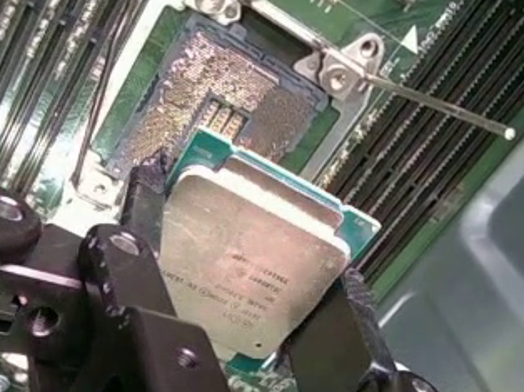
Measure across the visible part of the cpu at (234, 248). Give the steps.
Real span ≈ 4.2 cm
Edge pixels: (164, 208), (320, 298)
Span in the image = √((320 - 164)² + (298 - 208)²) = 180 px
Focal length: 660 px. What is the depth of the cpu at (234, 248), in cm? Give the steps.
Depth = focal length · real span / span in the image = 660 · 4.2 / 180 = 15.4 cm
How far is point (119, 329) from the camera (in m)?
0.093
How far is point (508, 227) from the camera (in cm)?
21.8
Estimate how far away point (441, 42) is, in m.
0.204
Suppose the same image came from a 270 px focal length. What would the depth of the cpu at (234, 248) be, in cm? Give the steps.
Depth = focal length · real span / span in the image = 270 · 4.2 / 180 = 6.3 cm
